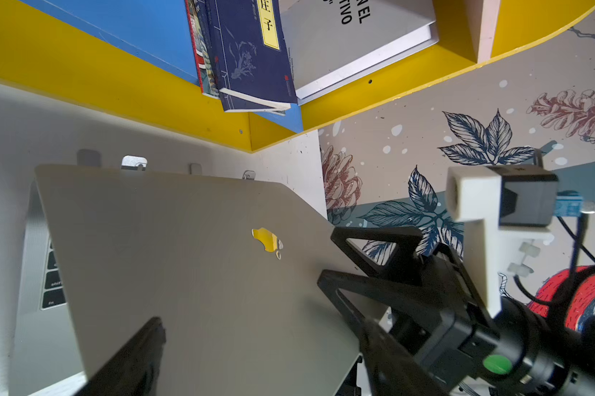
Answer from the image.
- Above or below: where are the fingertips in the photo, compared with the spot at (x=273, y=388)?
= above
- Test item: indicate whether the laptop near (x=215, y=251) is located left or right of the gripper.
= left
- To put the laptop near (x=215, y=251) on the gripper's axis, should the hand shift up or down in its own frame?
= down
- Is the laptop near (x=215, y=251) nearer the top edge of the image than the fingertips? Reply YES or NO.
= YES
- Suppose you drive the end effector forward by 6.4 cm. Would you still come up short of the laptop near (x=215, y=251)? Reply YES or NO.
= YES
